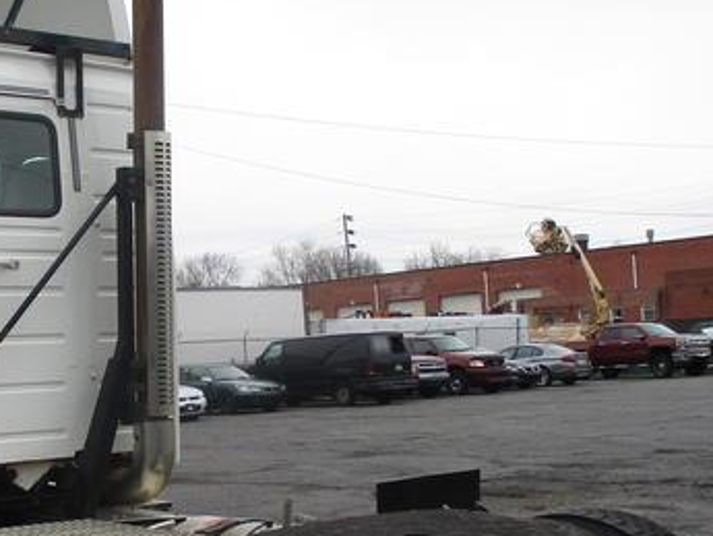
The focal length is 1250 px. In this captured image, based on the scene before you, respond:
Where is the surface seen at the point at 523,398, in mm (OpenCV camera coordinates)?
(4228, 3354, 32721)

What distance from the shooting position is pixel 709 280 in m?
61.8

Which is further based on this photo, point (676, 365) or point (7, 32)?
point (676, 365)

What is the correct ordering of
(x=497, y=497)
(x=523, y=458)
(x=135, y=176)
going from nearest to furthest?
(x=135, y=176) < (x=497, y=497) < (x=523, y=458)

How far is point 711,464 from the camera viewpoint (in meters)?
15.9

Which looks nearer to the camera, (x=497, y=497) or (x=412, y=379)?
(x=497, y=497)

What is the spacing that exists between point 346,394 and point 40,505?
28452mm

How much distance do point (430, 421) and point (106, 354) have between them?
21.4 m

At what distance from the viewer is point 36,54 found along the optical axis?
190 inches

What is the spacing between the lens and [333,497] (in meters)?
13.8

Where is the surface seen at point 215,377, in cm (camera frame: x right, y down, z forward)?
(-368, 287, 3253)

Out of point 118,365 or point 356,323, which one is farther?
point 356,323

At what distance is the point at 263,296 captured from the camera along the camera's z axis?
148 feet

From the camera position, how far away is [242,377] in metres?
32.6

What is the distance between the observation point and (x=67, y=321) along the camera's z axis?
4.79 m

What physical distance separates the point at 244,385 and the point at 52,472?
2741 cm

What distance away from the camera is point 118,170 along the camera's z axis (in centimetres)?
464

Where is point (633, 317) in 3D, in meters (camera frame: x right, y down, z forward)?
(13.68, 2.56, 64.98)

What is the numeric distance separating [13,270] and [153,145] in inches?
28.4

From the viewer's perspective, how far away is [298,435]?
77.0 ft

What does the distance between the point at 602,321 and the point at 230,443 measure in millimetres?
30510

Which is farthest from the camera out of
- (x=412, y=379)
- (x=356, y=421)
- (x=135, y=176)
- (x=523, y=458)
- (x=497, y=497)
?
(x=412, y=379)

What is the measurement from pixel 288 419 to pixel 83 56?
24.2 meters
